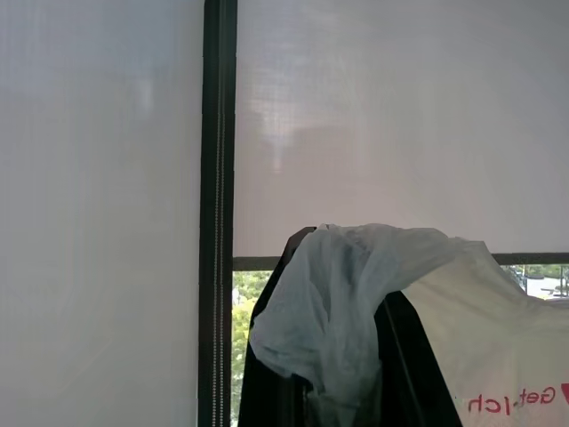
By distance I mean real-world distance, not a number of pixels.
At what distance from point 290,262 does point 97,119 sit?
0.55 m

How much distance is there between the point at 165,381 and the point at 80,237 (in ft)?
0.88

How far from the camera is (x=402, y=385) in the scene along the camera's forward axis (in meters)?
0.06

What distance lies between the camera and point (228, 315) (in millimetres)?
630

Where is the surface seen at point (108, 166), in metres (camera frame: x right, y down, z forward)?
(-0.266, -0.073, 0.525)

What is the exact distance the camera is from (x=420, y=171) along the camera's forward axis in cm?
73.4

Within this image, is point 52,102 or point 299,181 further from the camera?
point 299,181

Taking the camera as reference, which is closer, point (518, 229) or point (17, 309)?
point (17, 309)

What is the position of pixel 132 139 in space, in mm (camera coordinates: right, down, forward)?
(-235, -118, 540)

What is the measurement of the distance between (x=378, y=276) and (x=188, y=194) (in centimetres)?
54.8

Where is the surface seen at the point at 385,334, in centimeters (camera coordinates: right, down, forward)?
(1.9, 2.3, 6.7)

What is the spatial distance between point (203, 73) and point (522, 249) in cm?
79.1

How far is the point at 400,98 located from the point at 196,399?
2.286 feet

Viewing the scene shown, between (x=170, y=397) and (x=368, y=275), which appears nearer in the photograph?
(x=368, y=275)

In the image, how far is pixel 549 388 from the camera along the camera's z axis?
162mm

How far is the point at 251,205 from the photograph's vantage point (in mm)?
672

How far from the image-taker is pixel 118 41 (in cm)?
52.9

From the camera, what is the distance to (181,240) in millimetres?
584

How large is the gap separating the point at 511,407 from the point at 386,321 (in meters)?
0.14

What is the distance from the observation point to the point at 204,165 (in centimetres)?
60.6

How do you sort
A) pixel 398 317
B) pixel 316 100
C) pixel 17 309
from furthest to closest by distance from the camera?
pixel 316 100 → pixel 17 309 → pixel 398 317

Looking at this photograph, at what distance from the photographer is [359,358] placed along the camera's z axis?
6.7cm

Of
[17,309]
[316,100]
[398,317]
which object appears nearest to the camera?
[398,317]
